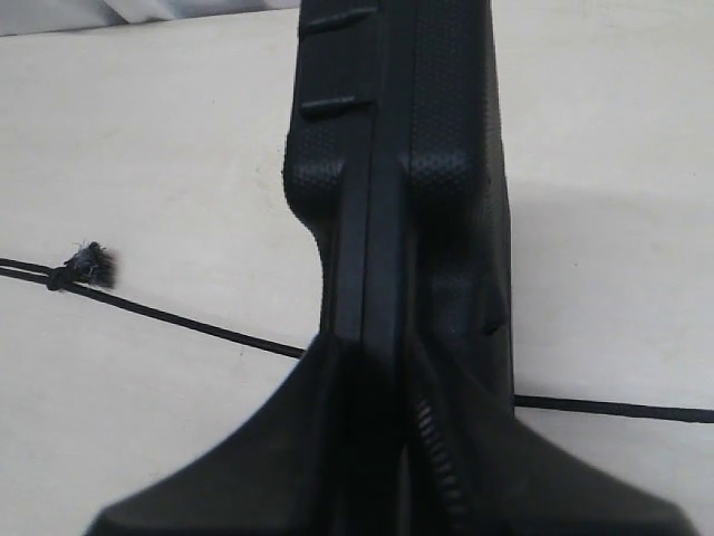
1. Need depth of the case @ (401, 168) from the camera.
0.112 metres.
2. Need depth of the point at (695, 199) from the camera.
0.298 metres.
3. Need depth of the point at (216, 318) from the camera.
0.379 metres.
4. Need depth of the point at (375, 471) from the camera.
0.098 metres.
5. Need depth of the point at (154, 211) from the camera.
0.421 metres.
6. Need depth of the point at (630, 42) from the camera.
0.332 metres.
